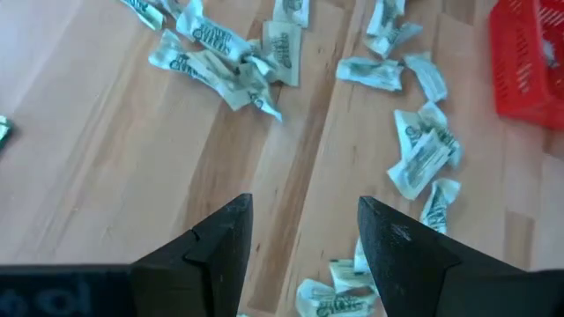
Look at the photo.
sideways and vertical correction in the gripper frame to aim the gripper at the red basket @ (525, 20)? right by 8.2 in and up by 3.4 in
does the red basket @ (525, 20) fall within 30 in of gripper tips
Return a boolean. true
